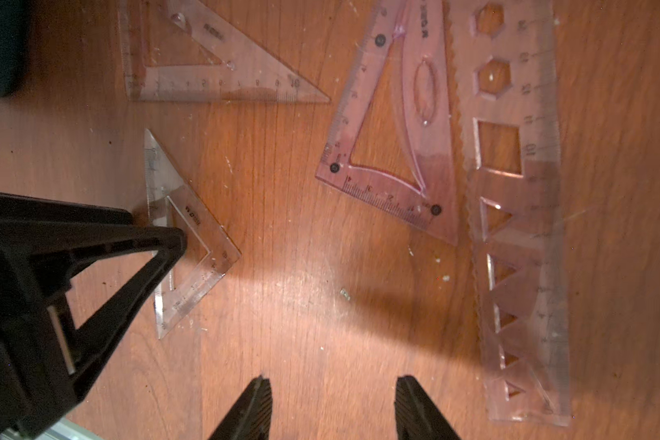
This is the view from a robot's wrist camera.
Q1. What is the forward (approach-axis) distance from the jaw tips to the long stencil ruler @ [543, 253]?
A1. Around 31 mm forward.

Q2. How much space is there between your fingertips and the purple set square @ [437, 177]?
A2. About 86 mm from the purple set square @ [437, 177].

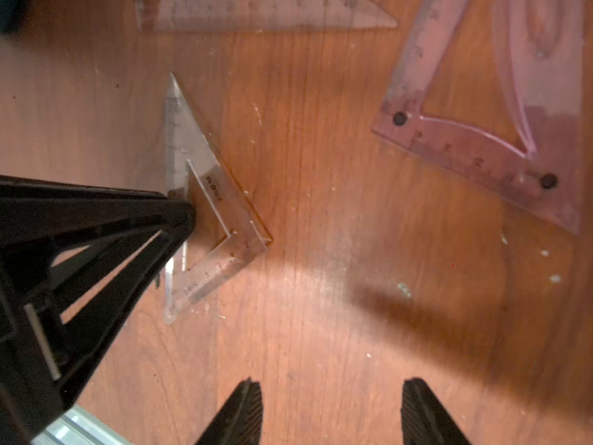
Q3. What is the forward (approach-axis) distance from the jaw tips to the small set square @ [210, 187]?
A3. Around 70 mm forward.

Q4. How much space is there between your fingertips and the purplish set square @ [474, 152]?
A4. About 82 mm from the purplish set square @ [474, 152].

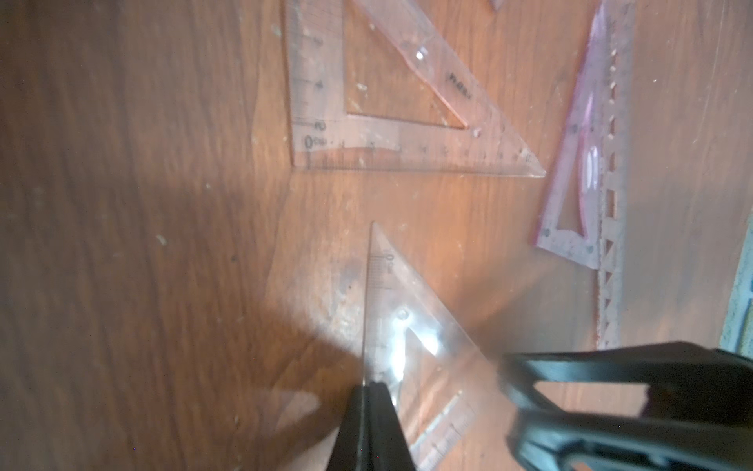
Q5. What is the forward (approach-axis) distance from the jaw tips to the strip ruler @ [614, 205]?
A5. Around 88 mm forward.

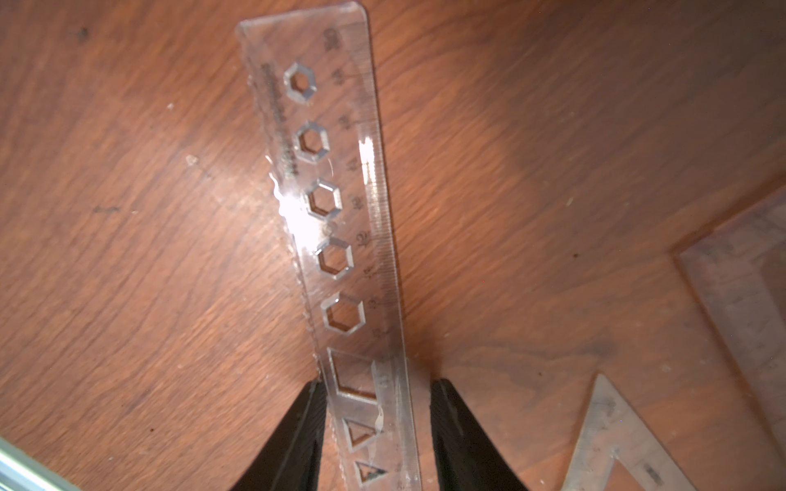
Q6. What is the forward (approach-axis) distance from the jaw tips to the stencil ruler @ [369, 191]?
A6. Around 15 mm forward.

